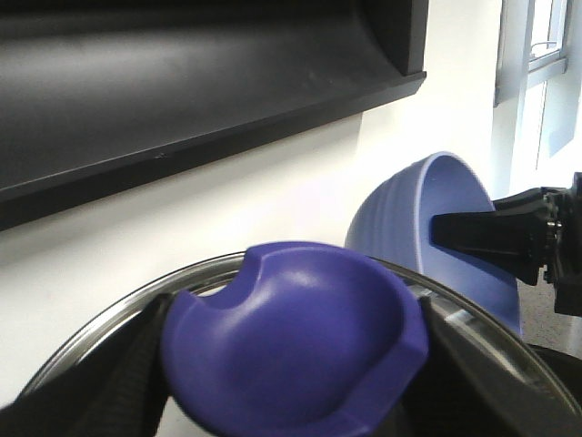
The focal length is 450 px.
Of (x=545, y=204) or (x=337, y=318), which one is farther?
(x=545, y=204)

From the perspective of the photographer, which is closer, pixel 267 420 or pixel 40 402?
pixel 40 402

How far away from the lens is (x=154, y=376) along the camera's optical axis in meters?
0.092

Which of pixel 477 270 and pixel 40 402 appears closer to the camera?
pixel 40 402

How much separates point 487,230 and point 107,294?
0.278m

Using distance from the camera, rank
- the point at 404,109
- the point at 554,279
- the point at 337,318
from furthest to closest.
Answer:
the point at 404,109 → the point at 554,279 → the point at 337,318

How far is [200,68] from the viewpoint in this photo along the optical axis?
31.1cm

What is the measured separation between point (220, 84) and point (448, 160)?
164mm

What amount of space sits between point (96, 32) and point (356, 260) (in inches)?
9.20

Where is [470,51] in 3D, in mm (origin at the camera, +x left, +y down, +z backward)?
(-272, -227, -688)

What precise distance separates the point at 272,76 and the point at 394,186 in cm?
15.0

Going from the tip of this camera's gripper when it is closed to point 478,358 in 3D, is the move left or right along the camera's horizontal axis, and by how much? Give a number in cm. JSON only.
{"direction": "right", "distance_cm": 3.6}

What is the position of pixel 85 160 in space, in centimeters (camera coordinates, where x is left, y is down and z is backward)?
(11.0, -2.1, -24.1)

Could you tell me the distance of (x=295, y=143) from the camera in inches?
17.76

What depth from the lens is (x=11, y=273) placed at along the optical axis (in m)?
0.283

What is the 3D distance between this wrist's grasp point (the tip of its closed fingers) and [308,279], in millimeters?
14

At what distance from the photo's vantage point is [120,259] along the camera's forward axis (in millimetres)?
335

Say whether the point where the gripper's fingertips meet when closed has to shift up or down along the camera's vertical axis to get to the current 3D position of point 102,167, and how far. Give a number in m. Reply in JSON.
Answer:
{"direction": "up", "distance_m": 0.051}

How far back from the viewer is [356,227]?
0.260m

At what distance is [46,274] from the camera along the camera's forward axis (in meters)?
0.299

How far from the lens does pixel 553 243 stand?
0.982ft

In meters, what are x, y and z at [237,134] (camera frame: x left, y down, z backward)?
(0.037, -0.045, -0.308)

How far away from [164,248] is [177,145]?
0.381 ft

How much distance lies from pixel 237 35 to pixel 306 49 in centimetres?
6.8

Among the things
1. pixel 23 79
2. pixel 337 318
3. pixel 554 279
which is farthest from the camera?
pixel 554 279

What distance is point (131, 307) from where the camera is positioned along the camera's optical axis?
0.166 metres

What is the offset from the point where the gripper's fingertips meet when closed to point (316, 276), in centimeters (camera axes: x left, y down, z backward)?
(-0.7, -1.3, -0.1)
